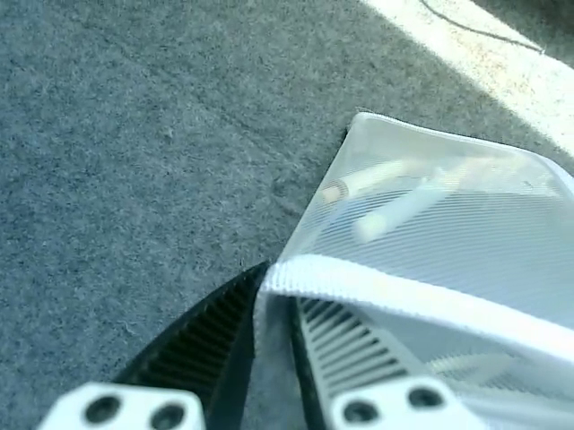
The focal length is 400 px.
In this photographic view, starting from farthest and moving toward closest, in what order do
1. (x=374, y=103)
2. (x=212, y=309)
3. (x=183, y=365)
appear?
(x=374, y=103), (x=212, y=309), (x=183, y=365)

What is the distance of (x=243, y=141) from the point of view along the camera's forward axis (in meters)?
0.28

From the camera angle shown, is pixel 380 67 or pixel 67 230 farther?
pixel 380 67

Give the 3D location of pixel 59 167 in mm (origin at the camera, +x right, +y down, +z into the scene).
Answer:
(-148, -30, 264)

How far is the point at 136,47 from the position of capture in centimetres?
27.9

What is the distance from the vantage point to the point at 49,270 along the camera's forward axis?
0.838ft

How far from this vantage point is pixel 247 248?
0.872 feet

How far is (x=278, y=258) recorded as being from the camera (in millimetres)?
266

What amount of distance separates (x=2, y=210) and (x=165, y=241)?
10.5cm

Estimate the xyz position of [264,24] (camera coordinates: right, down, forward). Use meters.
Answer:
(-0.016, -0.135, 0.288)

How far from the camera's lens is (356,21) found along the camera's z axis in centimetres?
29.3

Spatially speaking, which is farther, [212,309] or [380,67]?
[380,67]

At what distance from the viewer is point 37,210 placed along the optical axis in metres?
0.26

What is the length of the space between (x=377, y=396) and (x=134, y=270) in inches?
8.50

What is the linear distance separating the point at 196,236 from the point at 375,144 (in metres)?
0.13

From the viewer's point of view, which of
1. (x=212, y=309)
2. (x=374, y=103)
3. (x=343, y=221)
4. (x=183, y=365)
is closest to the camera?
(x=183, y=365)

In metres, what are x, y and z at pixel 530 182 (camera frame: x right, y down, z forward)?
(0.163, -0.022, 0.273)

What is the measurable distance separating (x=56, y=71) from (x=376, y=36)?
0.730 feet

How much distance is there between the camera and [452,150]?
0.895 ft

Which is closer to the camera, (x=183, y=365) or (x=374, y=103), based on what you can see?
(x=183, y=365)

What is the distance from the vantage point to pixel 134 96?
27.4cm

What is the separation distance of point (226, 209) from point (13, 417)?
0.18 m

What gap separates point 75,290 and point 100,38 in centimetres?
17.0
